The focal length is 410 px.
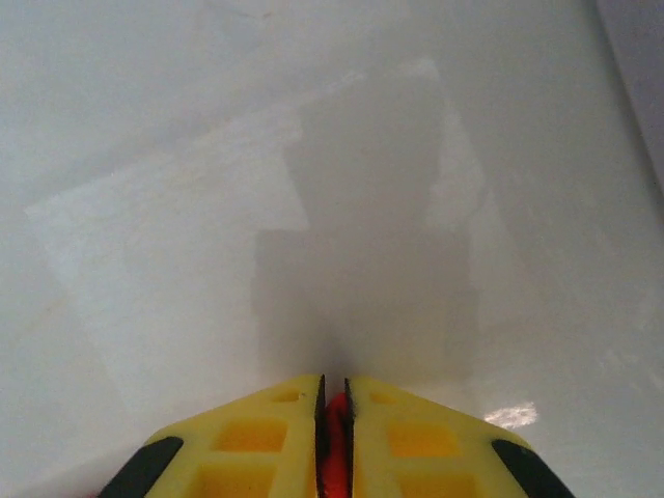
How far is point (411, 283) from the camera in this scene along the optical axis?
9.0cm

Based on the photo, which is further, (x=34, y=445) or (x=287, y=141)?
(x=34, y=445)

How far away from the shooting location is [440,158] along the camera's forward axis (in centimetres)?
8.2

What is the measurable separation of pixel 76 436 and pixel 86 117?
83 mm

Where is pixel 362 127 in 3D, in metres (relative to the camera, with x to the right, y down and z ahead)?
(0.007, -0.025, 0.082)

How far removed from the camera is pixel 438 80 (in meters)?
0.079

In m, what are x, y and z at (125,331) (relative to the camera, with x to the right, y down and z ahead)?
(-0.050, 0.020, 0.099)

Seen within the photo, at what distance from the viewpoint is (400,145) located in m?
0.082

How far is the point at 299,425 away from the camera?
0.068 m

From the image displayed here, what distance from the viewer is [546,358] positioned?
92 millimetres

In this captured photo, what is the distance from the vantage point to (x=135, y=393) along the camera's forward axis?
0.339 feet

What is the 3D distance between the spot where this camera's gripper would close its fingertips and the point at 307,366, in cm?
0.9

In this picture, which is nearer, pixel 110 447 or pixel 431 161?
pixel 431 161

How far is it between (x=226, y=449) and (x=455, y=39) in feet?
0.278

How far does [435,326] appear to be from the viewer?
92 mm

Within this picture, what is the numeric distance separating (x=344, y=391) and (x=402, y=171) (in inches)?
2.04

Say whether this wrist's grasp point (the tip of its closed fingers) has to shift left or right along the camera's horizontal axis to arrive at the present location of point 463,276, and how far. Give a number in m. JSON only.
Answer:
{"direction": "right", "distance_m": 0.028}

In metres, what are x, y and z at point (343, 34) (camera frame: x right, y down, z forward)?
(0.003, -0.041, 0.078)

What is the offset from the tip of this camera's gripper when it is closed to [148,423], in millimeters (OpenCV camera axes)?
(-49, 12, 12)

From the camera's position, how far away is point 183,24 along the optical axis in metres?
0.080

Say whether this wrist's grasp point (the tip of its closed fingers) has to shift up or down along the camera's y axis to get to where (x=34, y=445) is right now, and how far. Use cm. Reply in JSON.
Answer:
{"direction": "down", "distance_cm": 2.0}

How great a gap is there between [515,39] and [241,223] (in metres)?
0.065

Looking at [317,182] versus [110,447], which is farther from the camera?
[110,447]

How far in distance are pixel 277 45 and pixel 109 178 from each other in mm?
46

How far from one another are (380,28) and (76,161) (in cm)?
7.0
